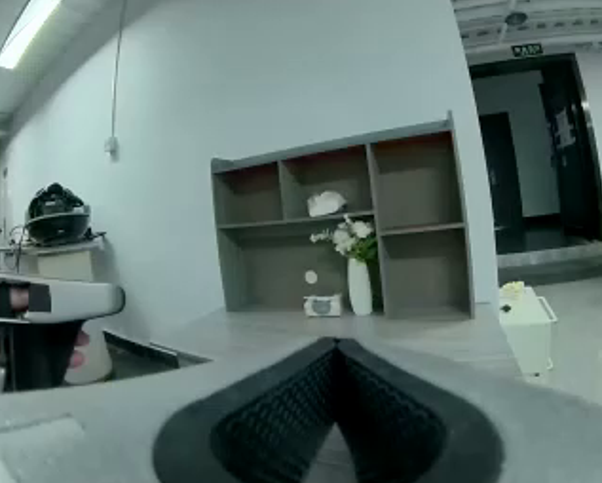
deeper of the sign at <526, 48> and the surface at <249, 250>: The sign at <526, 48>
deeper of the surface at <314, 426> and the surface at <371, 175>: The surface at <371, 175>
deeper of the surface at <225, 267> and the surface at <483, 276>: The surface at <225, 267>
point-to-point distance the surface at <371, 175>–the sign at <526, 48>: 301.2 cm
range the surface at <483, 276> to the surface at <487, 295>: 6.5 cm
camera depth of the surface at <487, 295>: 80.5 cm
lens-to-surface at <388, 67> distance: 84.1 cm
